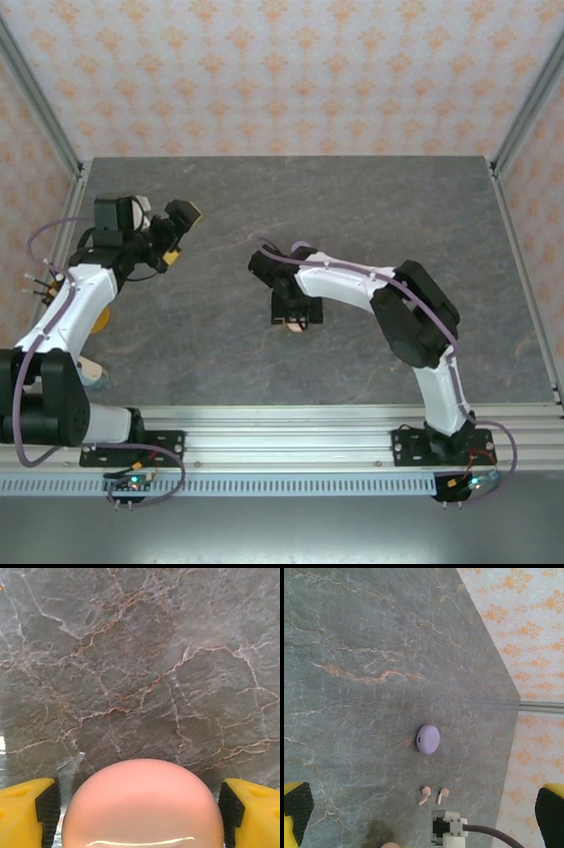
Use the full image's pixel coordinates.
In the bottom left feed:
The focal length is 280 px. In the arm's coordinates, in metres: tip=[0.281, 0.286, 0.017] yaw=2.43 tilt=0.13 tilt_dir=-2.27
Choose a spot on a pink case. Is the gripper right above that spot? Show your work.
Pink case: pixel (143, 799)
Going straight down, the gripper lands at: (138, 791)
Gap right in the image ≈ 0.001 m
Gap up in the image ≈ 0.011 m, ignoring height (the point only appears below the landing spot because of the viewpoint)
Image right, in the arm's axes = (cos(yaw), sin(yaw)) = (cos(2.43), sin(2.43)) = (-0.757, 0.653)
Image up, in the arm's axes = (-sin(yaw), cos(yaw)) = (-0.653, -0.757)
Move = gap right × image right + gap up × image up = 0.001 × (-0.757, 0.653) + 0.011 × (-0.653, -0.757) = (-0.008, -0.008) m
Goal = tip + move = (0.281, 0.286) + (-0.008, -0.008) = (0.273, 0.278) m
Length of the move = √((-0.008)² + (-0.008)²) = 0.011 m
Lined up (within 0.02 m)? 0.011 < 0.02, so yes
